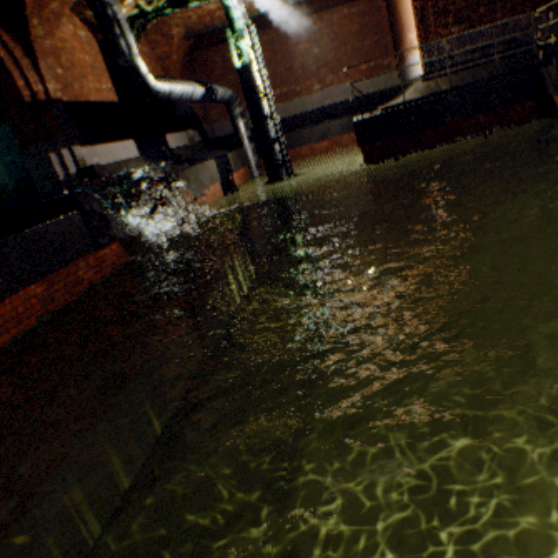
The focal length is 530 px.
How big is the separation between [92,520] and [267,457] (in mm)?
3313

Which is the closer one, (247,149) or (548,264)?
(548,264)

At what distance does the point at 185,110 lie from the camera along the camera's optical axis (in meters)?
23.9

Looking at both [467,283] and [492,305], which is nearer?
[492,305]

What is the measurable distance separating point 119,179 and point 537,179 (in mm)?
11335

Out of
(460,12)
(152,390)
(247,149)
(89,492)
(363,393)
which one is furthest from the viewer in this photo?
(247,149)

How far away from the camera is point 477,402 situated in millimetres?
9647

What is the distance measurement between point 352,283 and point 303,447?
8837 millimetres

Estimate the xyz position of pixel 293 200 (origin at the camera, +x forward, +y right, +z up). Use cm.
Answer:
(1847, 57, 247)

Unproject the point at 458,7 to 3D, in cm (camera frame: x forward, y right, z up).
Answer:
(1644, 527, 767)

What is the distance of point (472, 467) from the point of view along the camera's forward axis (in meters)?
8.20

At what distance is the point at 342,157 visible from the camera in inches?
1009

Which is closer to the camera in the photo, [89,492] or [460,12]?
[89,492]

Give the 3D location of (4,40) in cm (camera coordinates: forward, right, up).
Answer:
(1296, -586, 497)

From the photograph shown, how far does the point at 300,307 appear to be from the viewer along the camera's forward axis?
17.6 metres

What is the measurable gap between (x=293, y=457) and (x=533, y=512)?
4348 mm

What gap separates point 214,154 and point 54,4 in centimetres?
867

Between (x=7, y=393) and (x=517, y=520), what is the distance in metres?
7.00

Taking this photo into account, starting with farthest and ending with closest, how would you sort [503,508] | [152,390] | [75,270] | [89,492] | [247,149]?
1. [247,149]
2. [152,390]
3. [75,270]
4. [89,492]
5. [503,508]

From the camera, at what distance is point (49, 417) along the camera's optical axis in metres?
7.38

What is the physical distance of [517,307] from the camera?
1289cm

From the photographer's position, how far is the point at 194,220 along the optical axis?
1452 cm

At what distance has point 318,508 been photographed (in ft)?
26.8
